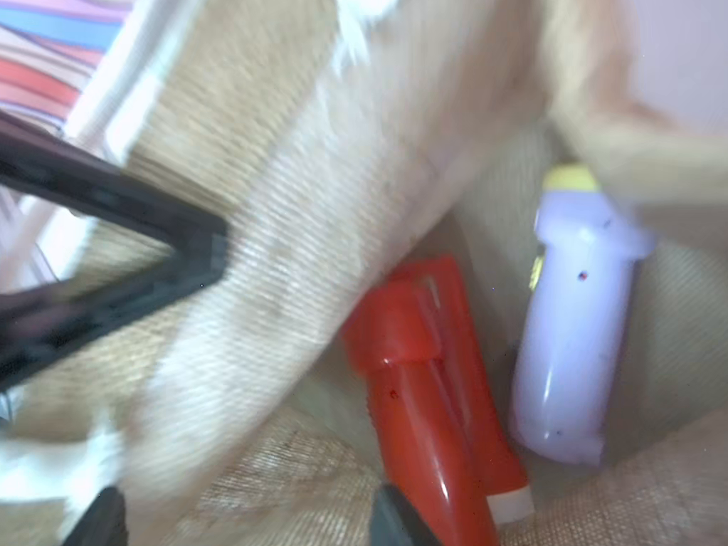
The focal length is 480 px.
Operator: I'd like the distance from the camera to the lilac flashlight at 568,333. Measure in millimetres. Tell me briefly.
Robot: The distance between the lens and the lilac flashlight at 568,333 is 243 millimetres.
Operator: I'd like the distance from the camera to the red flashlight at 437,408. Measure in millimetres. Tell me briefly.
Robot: The distance between the lens and the red flashlight at 437,408 is 221 millimetres.
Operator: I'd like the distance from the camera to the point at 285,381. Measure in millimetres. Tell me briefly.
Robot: The distance between the lens and the point at 285,381 is 152 millimetres.
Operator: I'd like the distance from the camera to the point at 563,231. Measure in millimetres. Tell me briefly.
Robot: The distance between the lens and the point at 563,231 is 240 millimetres.
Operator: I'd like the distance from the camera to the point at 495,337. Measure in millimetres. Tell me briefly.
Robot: The distance between the lens and the point at 495,337 is 278 millimetres.
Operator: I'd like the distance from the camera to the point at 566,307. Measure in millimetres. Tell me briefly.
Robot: The distance between the lens and the point at 566,307 is 243 millimetres.
